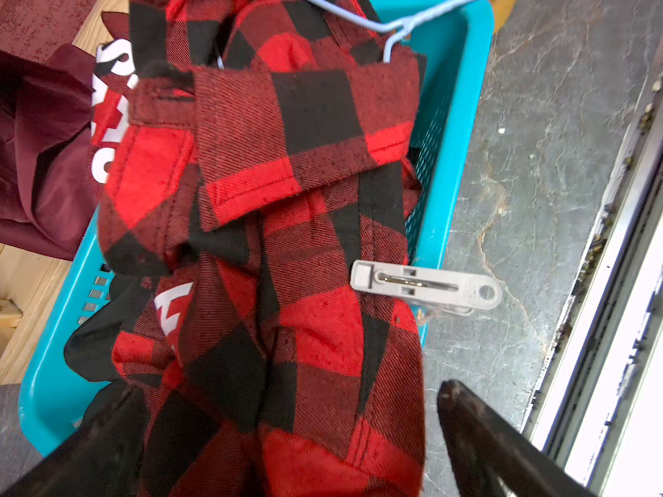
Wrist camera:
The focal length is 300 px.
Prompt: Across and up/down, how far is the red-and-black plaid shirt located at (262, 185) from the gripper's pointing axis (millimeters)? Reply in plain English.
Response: The sideways and vertical offset from the gripper's axis to the red-and-black plaid shirt located at (262, 185) is 13 mm to the left and 45 mm up.

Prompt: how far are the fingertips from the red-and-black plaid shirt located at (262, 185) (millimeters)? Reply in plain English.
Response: The gap between the jaw tips and the red-and-black plaid shirt located at (262, 185) is about 75 mm.

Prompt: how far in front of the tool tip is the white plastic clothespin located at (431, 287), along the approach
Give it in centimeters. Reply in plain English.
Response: Depth-wise, along the approach, the white plastic clothespin located at (431, 287) lies in front of the fingers by 3.7 cm.

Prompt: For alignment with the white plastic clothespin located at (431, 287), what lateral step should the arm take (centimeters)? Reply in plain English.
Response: Relative to the jaws, the side-to-side position of the white plastic clothespin located at (431, 287) is 5.6 cm to the right.

